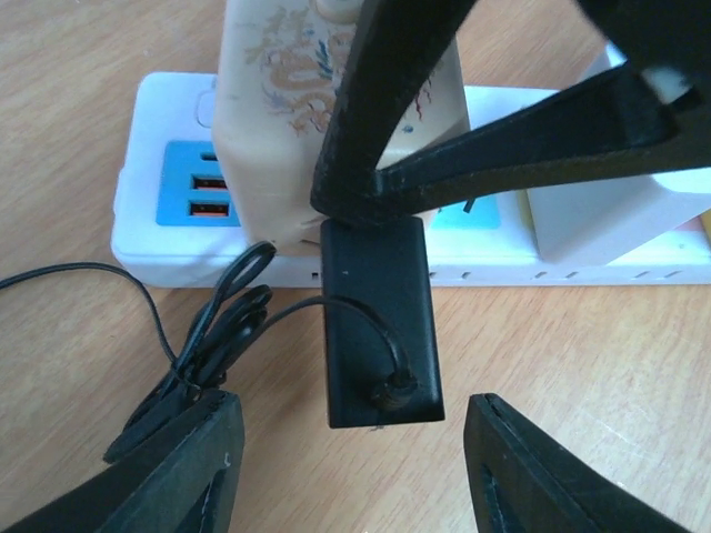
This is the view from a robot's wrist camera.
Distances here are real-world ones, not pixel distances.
[INFO] measured distance the point at x=104, y=208 to the point at x=164, y=366: 70 mm.
[INFO] the point at x=700, y=258 distance from the point at x=374, y=503: 147 mm.
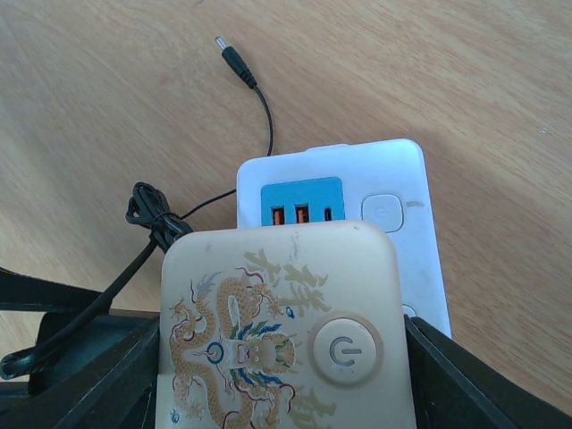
[INFO] measured distance the point at x=174, y=414 to the point at x=31, y=343: 163 mm.
[INFO] the point at x=417, y=307 distance from the point at x=359, y=101: 108 mm.
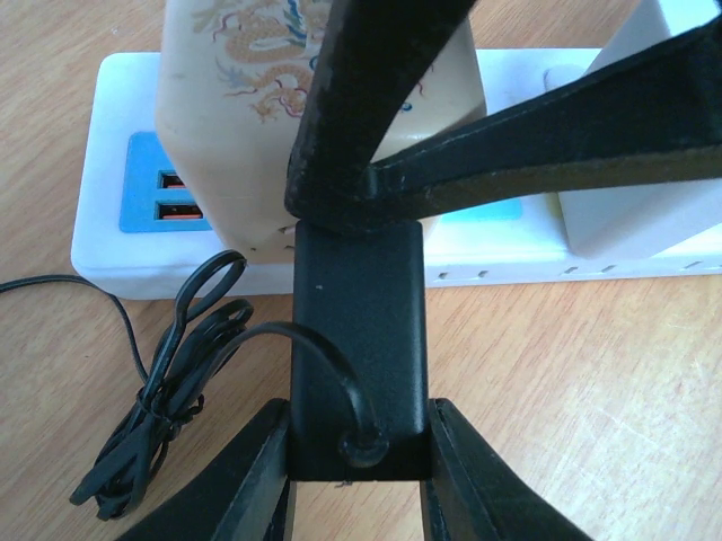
[INFO] measured distance the point at x=275, y=153 to the point at x=519, y=176: 37 mm.
[INFO] the point at x=461, y=524 distance from the point at x=642, y=395: 115 mm.
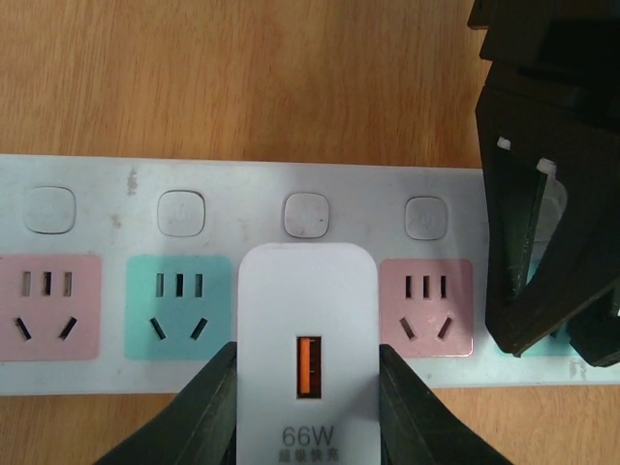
[INFO] measured distance the point at x=300, y=149 to the point at x=73, y=404: 137 mm.
[INFO] the point at x=100, y=380 distance from the point at x=364, y=436: 92 mm.
